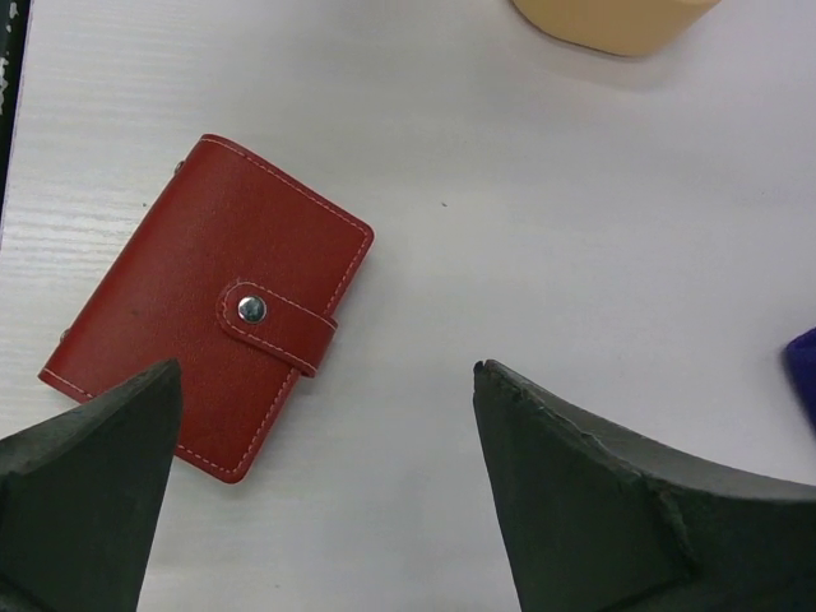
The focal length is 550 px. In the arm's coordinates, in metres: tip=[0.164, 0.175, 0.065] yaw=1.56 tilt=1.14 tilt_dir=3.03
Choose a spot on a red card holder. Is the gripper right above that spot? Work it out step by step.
Red card holder: pixel (219, 292)
Going straight down, the gripper lands at: (302, 385)
Offset right in the picture: about -0.028 m
Offset up in the picture: about 0.031 m
Picture right, in the arm's axes = (cos(yaw), sin(yaw)) = (cos(1.56), sin(1.56)) = (0.011, 1.000)
Picture up, in the arm's axes = (-sin(yaw), cos(yaw)) = (-1.000, 0.011)
Move = offset right * picture right + offset up * picture up = -0.028 * (0.011, 1.000) + 0.031 * (-1.000, 0.011) = (-0.031, -0.028) m
Target = tip + move = (0.164, 0.175) + (-0.031, -0.028) = (0.133, 0.147) m
Length of the move = sqrt((-0.031)^2 + (-0.028)^2) = 0.042 m
Lined up (within 0.02 m)? 0.042 >= 0.02, so no
